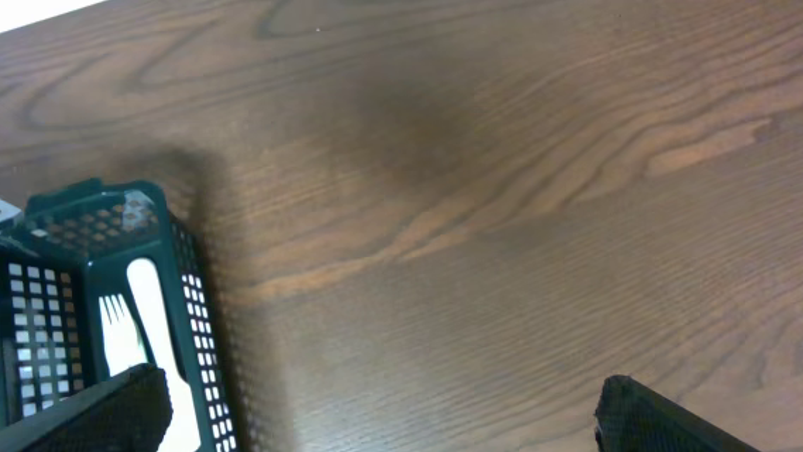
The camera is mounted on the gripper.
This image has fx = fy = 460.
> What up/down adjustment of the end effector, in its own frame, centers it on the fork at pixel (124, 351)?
16.1cm down
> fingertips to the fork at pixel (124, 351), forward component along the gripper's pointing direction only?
21.9cm
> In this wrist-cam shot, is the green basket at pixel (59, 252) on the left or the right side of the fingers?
left
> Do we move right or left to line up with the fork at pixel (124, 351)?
left
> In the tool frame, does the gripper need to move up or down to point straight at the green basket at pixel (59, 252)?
down
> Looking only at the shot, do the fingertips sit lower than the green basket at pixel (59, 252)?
yes
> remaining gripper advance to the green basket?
24.4cm
